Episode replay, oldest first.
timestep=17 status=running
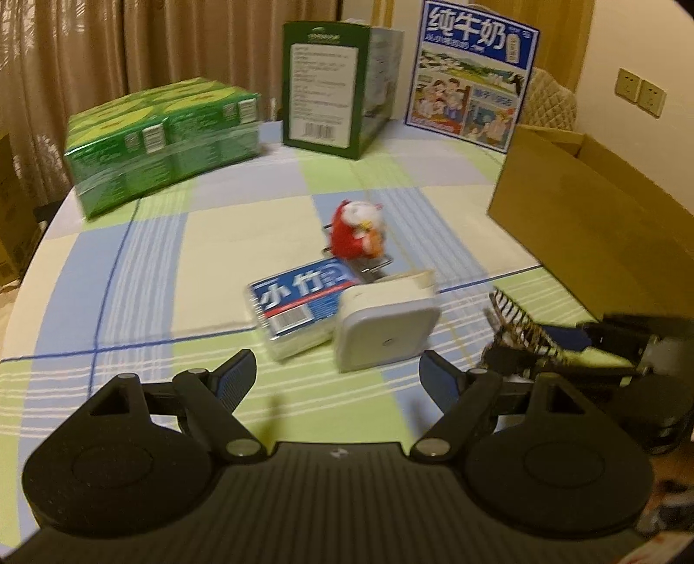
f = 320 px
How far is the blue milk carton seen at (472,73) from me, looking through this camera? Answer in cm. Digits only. 48.9
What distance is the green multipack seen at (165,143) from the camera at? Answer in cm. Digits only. 33.0
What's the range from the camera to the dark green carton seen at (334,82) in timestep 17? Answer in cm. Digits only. 38.5
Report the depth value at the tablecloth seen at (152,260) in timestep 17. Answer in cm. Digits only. 28.0
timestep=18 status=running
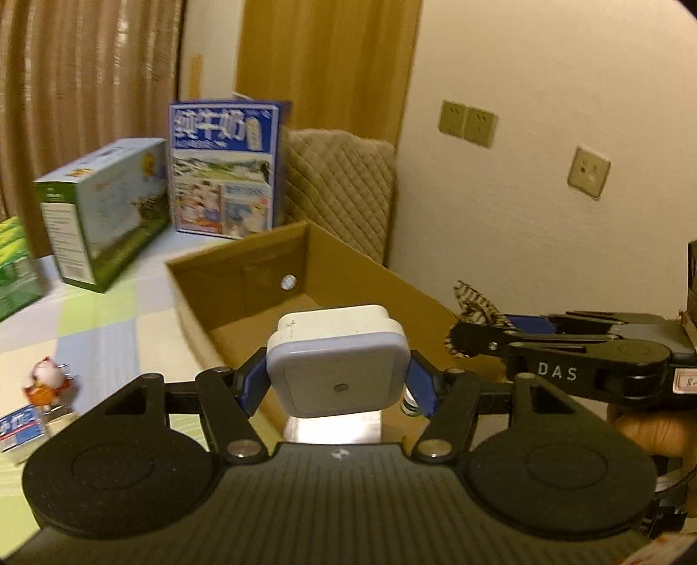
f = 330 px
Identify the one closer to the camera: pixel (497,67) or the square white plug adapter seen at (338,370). square white plug adapter seen at (338,370)
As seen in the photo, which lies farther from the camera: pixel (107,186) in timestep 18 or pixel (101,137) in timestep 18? pixel (101,137) in timestep 18
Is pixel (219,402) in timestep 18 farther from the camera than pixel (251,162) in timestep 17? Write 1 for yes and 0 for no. 0
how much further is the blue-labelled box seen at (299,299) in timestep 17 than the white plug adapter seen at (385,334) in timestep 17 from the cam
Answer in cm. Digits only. 3.1
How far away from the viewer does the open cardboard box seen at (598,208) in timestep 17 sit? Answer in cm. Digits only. 23.5
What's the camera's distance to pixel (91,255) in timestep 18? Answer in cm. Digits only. 41.0
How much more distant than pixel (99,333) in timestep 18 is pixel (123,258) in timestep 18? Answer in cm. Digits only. 11.9
